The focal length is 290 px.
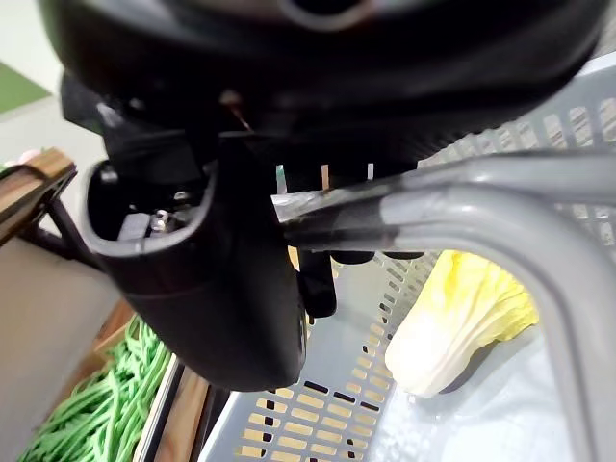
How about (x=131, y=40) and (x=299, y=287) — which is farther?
(x=299, y=287)

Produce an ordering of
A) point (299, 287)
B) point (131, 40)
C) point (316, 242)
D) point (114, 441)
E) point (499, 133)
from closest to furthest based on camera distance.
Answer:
point (131, 40) → point (316, 242) → point (299, 287) → point (499, 133) → point (114, 441)

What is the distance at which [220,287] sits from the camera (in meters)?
0.060

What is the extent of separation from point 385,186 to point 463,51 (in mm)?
34

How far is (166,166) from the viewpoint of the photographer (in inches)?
2.33

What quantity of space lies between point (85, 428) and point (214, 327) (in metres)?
0.577

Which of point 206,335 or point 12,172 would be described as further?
point 12,172

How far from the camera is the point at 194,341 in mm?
70

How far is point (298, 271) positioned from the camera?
119mm

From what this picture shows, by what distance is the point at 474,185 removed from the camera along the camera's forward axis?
59 millimetres

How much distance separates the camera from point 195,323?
6.5 cm

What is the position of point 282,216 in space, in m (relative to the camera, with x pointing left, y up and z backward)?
(0.011, 0.006, -0.095)

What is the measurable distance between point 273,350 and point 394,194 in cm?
5.2

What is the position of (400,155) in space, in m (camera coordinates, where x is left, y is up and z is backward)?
(-0.023, 0.022, -0.080)

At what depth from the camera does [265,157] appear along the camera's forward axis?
2.90 inches

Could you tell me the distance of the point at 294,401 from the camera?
0.833ft

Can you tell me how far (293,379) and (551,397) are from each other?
0.815 ft

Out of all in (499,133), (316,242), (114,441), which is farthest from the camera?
(114,441)

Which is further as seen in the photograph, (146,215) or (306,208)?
(306,208)

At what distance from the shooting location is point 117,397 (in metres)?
0.398

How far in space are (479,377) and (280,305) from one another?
0.913 feet

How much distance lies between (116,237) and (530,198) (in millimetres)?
82

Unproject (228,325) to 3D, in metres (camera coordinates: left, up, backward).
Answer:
(0.020, -0.021, -0.067)
